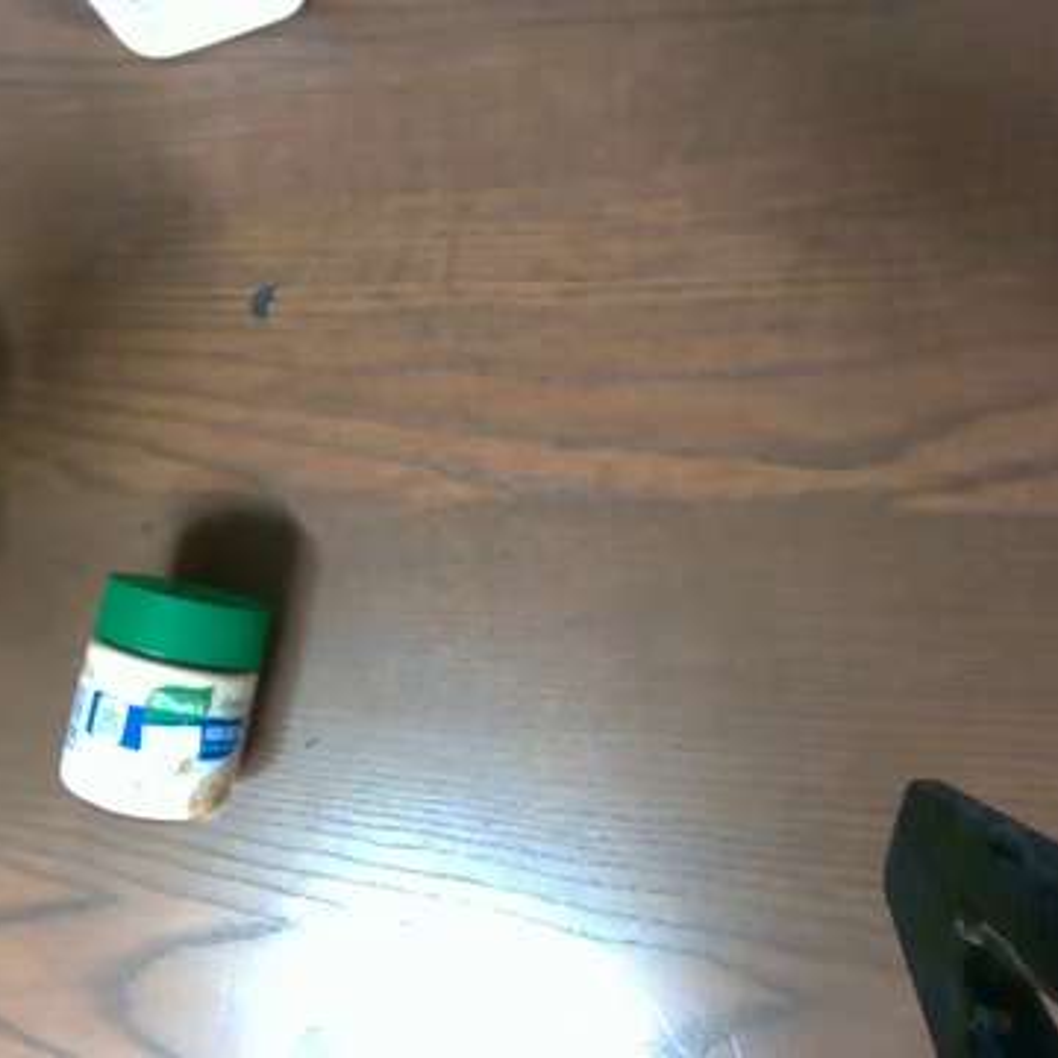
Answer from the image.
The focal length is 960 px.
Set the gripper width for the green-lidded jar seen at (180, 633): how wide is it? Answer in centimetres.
6.2
